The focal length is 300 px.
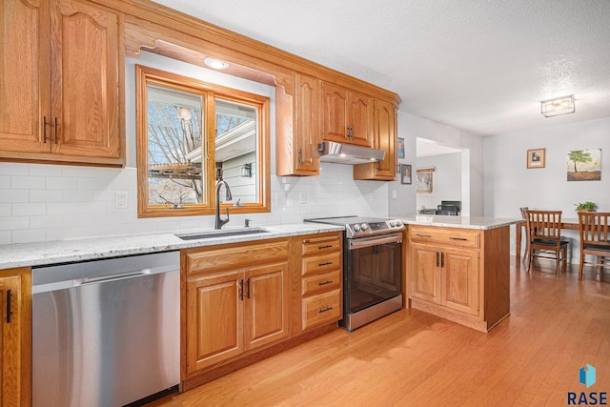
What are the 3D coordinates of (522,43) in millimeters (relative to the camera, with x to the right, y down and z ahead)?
(1708, -1256, 2314)

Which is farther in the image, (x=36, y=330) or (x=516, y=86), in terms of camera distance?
(x=516, y=86)

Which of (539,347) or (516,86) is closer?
(539,347)

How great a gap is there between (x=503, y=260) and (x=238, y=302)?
2.47 m

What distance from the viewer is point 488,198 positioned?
226 inches

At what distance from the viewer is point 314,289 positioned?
2.37 m

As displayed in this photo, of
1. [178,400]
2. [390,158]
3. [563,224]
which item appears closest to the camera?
[178,400]

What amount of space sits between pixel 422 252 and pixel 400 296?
529mm

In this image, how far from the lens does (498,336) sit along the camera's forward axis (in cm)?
244

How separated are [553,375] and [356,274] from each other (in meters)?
1.42

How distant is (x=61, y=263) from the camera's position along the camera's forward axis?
138cm

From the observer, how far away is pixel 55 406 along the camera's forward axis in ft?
4.58

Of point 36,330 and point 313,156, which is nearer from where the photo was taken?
point 36,330

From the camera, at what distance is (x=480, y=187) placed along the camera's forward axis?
571 centimetres

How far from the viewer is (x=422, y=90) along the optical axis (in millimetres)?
3336

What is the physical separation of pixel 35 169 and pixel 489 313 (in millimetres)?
3525

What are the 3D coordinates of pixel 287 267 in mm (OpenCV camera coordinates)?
(-132, 479, 2215)

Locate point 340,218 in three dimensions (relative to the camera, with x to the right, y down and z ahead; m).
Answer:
(0.39, 0.16, 3.19)

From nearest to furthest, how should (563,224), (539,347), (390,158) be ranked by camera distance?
1. (539,347)
2. (390,158)
3. (563,224)

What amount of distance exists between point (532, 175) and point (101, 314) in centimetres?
636

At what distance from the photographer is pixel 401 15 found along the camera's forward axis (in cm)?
197

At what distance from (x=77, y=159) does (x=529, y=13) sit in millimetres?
2953

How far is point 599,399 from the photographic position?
167 centimetres
